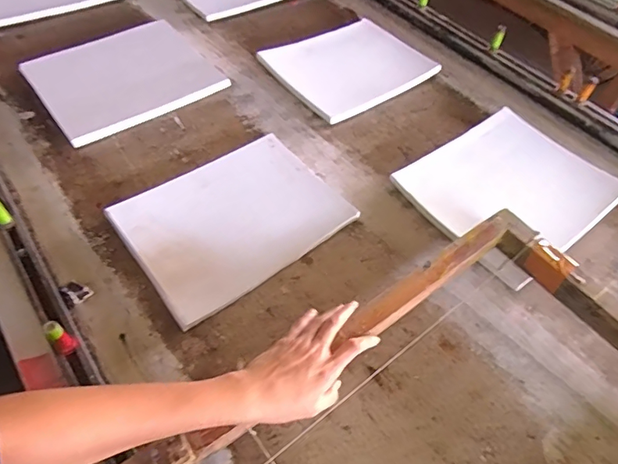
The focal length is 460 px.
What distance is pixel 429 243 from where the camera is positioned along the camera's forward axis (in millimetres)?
637

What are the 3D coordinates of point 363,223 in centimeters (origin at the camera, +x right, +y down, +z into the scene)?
(7.5, -1.2, 63.9)

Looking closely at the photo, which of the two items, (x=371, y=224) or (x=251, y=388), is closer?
(x=251, y=388)

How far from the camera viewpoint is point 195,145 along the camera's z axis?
710mm

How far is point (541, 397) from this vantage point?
1.674 feet

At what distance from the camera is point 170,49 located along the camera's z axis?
2.792 ft

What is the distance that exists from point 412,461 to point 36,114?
28.47 inches

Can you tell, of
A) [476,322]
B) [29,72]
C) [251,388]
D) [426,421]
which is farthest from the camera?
[29,72]

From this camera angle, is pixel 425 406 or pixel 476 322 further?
pixel 476 322

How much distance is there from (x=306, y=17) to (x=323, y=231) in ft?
1.911

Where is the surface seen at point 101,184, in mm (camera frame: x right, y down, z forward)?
(-293, -67, 644)

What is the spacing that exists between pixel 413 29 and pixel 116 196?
2.361 feet

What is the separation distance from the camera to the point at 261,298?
55.3 cm

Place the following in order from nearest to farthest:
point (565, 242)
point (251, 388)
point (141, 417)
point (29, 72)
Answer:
point (141, 417) < point (251, 388) < point (565, 242) < point (29, 72)

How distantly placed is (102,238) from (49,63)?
0.373m

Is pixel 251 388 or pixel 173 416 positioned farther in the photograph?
pixel 251 388

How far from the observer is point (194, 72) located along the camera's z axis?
82.6 centimetres

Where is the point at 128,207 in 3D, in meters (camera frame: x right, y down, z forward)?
(-0.237, -0.032, 0.600)

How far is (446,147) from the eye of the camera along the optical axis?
713 mm

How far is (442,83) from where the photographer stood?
0.849 meters

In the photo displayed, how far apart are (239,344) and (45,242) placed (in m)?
0.286

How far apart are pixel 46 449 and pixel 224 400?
0.132 meters

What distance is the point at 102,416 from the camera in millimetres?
348
